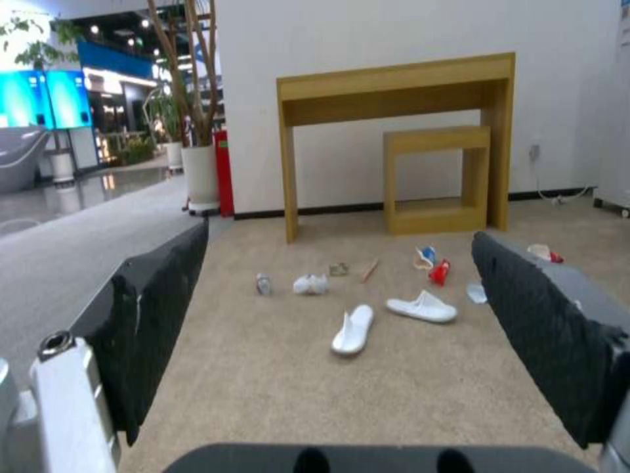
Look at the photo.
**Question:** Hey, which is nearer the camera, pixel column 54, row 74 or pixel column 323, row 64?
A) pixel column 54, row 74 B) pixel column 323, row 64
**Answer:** B) pixel column 323, row 64

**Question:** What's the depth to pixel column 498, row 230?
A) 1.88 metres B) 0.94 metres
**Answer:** A) 1.88 metres

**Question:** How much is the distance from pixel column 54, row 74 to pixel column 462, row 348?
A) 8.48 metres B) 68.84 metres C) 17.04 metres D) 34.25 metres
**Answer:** A) 8.48 metres

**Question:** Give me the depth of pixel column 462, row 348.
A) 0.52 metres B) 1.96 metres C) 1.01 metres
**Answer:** C) 1.01 metres

